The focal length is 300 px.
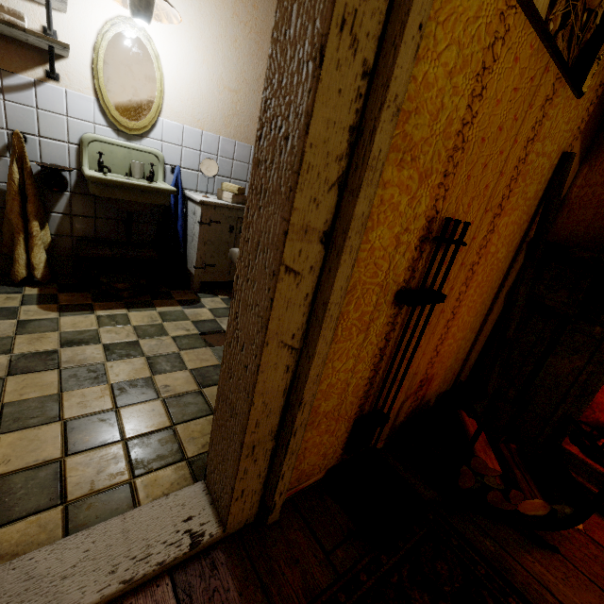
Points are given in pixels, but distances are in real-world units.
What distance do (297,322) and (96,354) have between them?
1603mm

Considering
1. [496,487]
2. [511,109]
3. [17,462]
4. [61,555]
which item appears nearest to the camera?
[61,555]

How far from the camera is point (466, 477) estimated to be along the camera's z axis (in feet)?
4.34

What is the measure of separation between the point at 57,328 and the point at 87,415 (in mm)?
882

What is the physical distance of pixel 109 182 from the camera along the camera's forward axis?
7.18ft

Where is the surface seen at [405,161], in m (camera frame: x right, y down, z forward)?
(0.29, -0.39, 0.83)

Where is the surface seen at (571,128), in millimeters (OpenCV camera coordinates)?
(1220, -784, 1367)

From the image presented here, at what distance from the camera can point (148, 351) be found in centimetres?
197

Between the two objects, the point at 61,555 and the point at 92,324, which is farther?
the point at 92,324

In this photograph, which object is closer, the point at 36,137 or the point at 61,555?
the point at 61,555

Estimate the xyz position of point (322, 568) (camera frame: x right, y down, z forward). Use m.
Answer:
(0.07, 0.94, 1.06)

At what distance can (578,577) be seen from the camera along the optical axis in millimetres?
1239

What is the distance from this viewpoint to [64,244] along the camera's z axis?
8.61 ft

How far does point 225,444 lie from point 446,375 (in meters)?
1.35

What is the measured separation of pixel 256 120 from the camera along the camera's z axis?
3.12 m

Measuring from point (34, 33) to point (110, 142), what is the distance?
727mm

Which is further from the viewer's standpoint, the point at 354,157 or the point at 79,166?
the point at 79,166

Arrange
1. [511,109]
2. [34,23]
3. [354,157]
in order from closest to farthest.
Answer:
[354,157] → [511,109] → [34,23]

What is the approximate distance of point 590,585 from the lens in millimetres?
1219

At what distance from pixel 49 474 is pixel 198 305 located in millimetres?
1723

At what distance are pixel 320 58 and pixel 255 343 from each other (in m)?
0.66

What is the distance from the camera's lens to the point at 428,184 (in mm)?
936

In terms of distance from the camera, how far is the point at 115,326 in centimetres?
215
